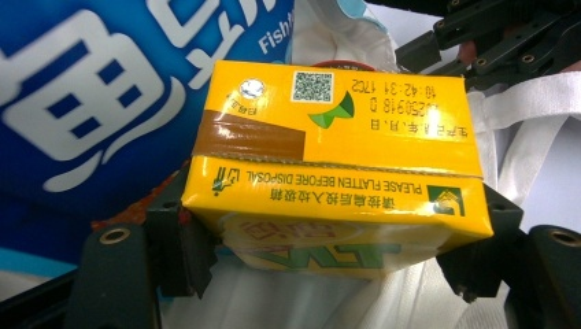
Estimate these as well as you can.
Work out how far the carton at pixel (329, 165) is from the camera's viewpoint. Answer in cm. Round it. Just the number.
7
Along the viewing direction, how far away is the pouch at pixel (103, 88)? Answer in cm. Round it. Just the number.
7
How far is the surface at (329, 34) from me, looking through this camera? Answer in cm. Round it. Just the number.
19
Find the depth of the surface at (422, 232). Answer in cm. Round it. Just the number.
7
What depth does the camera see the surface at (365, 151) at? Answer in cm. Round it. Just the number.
7
